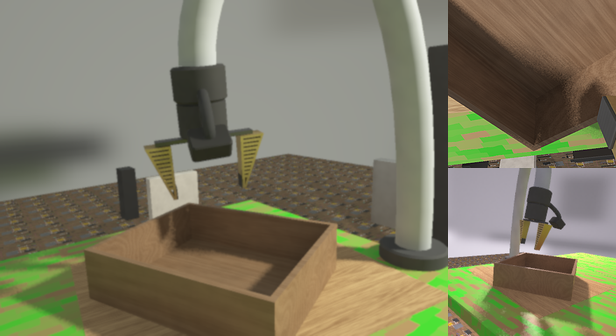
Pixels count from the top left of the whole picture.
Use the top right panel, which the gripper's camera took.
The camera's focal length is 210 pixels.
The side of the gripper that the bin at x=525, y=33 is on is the right.
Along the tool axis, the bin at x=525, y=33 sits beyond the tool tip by 11 cm.
